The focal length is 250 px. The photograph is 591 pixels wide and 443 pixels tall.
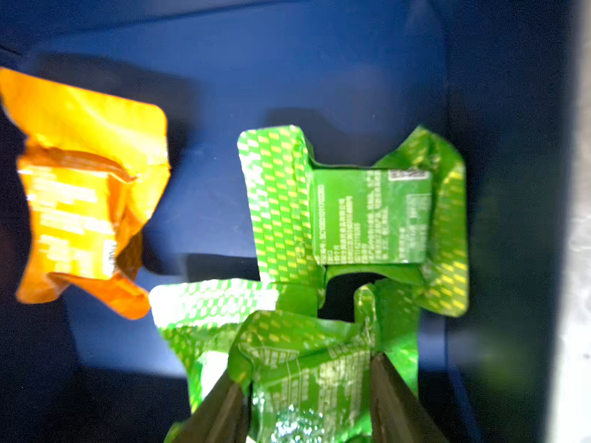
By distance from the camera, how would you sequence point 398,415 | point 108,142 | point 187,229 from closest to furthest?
point 398,415, point 108,142, point 187,229

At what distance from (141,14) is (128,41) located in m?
0.012

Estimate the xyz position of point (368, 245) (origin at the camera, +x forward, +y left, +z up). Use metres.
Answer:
(0.094, -0.028, -0.008)

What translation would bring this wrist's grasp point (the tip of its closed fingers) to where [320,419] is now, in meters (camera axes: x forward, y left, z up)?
(-0.019, -0.004, -0.006)

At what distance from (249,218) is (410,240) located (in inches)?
2.74

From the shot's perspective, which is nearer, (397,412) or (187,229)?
(397,412)

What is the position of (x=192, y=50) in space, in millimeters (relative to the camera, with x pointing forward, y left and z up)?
(108, 44, 68)

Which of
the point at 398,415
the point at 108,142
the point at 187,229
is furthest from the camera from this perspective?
the point at 187,229

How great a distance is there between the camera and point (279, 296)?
10.3cm

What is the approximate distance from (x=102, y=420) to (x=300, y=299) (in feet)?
0.463

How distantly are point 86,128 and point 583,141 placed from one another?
0.646 ft

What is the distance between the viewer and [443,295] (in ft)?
0.300

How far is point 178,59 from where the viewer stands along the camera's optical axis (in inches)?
4.32

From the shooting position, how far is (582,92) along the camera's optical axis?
95 mm

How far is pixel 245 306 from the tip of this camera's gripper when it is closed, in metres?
0.032

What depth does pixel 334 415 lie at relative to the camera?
0.252ft

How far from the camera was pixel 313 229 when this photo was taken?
0.314ft

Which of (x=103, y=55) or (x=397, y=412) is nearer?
(x=397, y=412)

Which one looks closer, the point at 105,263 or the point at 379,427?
the point at 379,427

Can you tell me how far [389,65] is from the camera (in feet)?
0.329

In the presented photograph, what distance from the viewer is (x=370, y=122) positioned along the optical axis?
10.4cm

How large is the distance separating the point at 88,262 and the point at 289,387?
0.297ft

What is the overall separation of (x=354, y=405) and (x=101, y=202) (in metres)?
0.113

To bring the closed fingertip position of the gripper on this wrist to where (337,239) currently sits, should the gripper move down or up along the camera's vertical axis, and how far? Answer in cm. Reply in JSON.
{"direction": "up", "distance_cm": 4.5}

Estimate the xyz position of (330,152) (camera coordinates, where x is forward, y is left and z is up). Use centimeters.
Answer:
(10.8, -1.5, 2.8)

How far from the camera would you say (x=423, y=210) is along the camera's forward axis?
0.296 ft

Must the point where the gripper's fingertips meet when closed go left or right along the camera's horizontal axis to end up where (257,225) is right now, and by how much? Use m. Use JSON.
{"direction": "left", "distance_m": 0.019}
